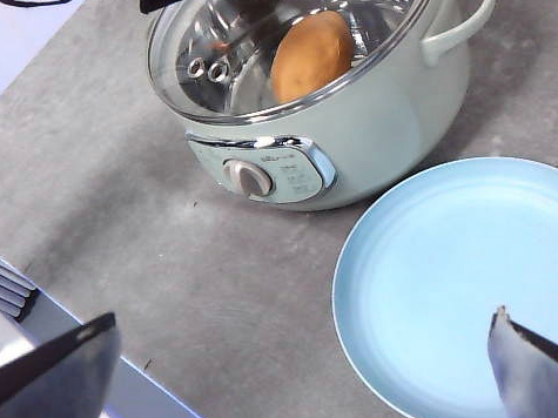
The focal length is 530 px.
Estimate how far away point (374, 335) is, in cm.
38.3
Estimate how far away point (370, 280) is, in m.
0.404
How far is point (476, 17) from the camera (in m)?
0.334
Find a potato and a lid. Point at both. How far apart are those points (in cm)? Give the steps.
Potato: at (314, 53), depth: about 41.3 cm
Lid: at (215, 41), depth: about 46.4 cm
Difference across the image: about 8.9 cm
Depth difference = 46.4 - 41.3 = 5.1 cm
Distance = sqrt(difference across the image^2 + depth difference^2) = sqrt(8.9^2 + 5.1^2) = 10.3 cm
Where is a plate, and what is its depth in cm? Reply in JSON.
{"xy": [476, 235], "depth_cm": 39.2}
